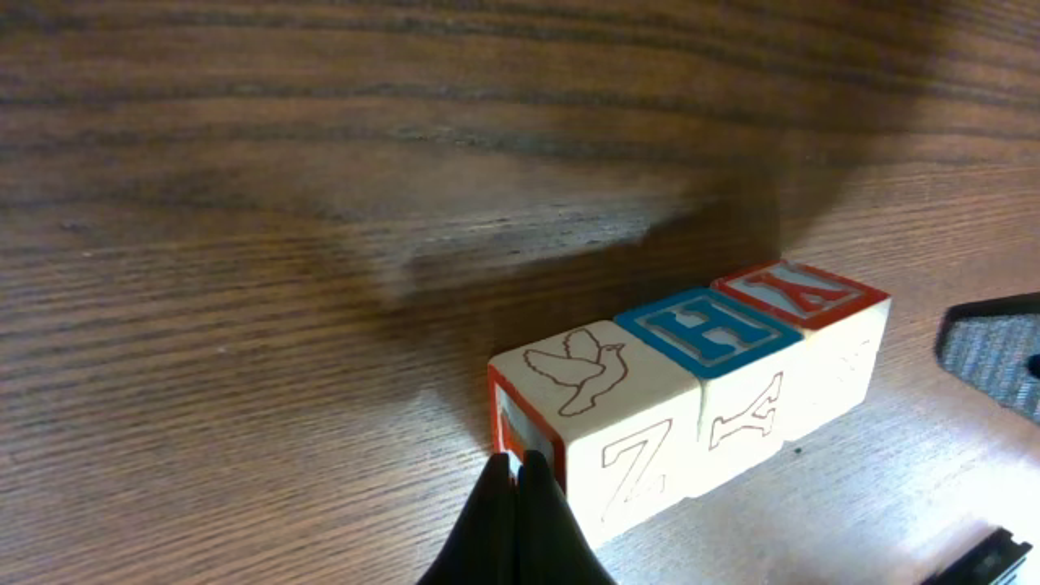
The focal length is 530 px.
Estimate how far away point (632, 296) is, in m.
0.12
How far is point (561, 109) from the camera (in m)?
0.10
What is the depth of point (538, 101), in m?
0.09
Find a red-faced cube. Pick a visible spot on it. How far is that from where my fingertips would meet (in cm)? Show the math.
Where the fingertips would meet: at (516, 480), depth ≈ 9.5 cm
Red-faced cube: at (829, 306), depth ≈ 12.0 cm
Ahead = object depth − fingertip depth = 12.0 − 9.5 = 2.5 cm
Right of the fingertips ≈ 7.1 cm
Down from the fingertips ≈ -3.1 cm
Total distance = √(ahead² + right² + down²) = √(2.5² + 7.1² + (-3.1)²) = 8.1 cm
